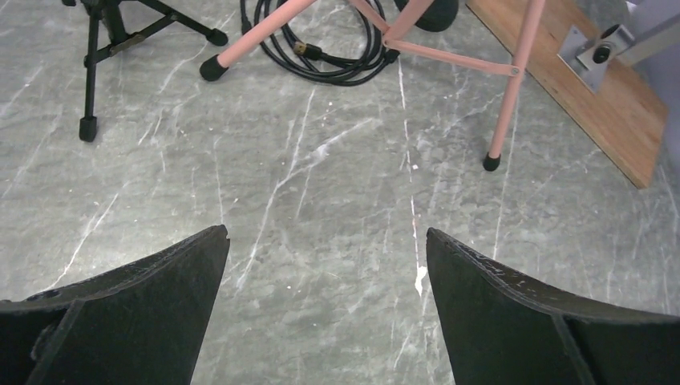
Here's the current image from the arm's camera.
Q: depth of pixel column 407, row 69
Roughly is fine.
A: 46 centimeters
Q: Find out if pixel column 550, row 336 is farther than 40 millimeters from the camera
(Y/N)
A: Y
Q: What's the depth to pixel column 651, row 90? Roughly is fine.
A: 67 centimeters
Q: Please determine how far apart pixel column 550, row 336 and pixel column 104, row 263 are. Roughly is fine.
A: 32 centimeters
